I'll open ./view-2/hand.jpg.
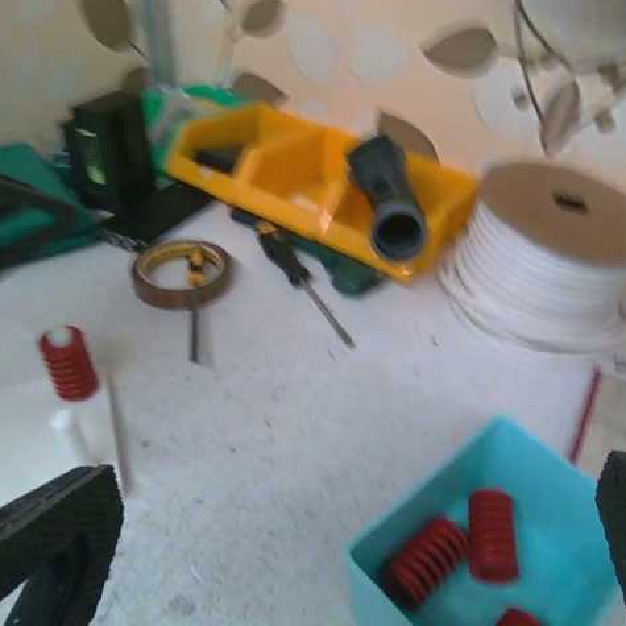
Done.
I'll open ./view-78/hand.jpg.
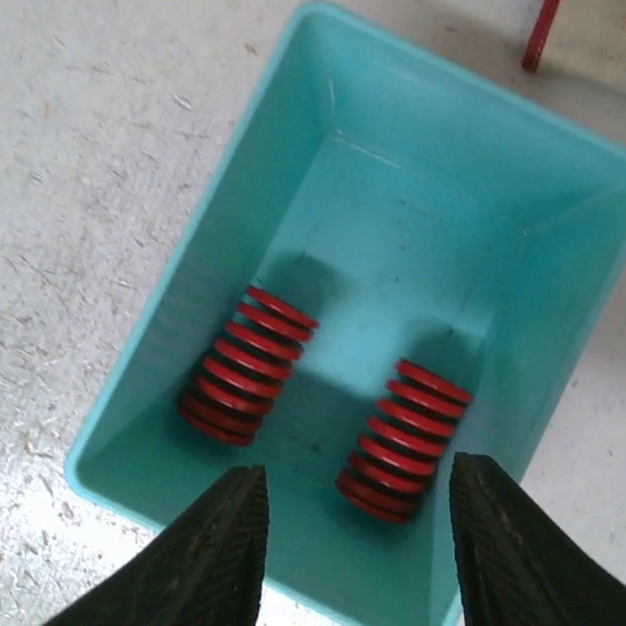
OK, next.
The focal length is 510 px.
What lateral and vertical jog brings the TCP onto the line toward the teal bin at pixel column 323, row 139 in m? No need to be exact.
0.01 m left and 0.04 m up.
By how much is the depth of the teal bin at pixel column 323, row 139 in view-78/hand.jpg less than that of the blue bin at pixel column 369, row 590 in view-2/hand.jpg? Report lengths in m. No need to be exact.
0.04 m.
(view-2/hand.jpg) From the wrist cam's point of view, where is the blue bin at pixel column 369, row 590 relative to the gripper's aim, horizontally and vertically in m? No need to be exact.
0.01 m right and 0.16 m down.
